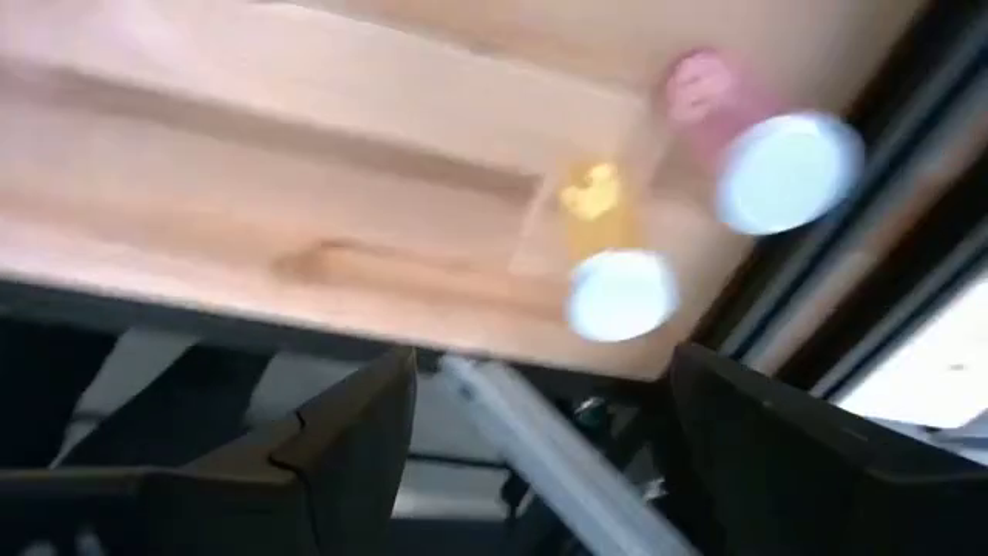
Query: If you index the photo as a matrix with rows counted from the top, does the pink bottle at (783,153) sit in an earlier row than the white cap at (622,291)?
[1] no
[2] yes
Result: 2
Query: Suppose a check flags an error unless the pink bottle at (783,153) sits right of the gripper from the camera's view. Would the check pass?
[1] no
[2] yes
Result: 2
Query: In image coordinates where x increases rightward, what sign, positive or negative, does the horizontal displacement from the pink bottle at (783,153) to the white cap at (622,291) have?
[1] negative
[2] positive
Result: 1
